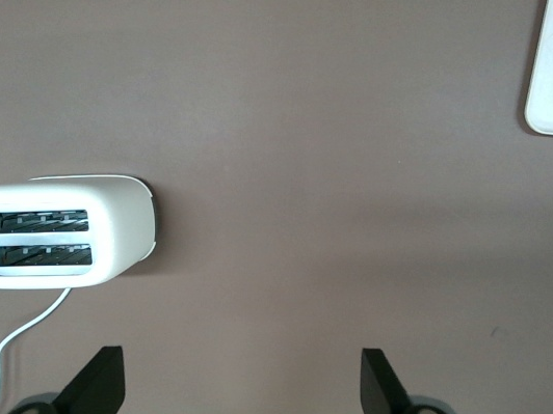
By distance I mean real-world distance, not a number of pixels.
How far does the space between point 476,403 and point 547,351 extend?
140mm

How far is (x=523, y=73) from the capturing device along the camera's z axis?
597mm

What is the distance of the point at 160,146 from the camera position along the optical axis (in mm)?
615

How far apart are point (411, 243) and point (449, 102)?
0.716 feet

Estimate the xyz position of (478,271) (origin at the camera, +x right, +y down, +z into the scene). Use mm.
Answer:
(317, 101, 632)

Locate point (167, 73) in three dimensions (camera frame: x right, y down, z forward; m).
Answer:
(-0.162, -0.200, 0.602)

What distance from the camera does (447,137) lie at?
0.61 meters

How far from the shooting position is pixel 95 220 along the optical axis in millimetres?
468

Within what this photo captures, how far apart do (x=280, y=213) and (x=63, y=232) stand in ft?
0.99

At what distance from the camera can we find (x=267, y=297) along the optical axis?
64.1 cm

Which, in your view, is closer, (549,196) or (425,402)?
(549,196)

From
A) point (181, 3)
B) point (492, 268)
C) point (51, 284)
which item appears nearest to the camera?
point (51, 284)

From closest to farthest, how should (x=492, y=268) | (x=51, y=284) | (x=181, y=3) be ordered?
(x=51, y=284) < (x=181, y=3) < (x=492, y=268)

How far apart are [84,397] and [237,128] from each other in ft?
1.73

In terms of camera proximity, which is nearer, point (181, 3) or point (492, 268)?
point (181, 3)

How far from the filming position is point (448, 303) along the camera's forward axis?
2.097 ft

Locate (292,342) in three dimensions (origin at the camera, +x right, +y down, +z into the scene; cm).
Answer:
(2.6, 22.2, 65.0)

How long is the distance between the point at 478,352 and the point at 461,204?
245 mm

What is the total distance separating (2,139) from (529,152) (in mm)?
806

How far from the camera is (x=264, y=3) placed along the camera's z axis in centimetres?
59.0

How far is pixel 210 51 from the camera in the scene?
598 mm

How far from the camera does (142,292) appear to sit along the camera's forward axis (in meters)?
0.64
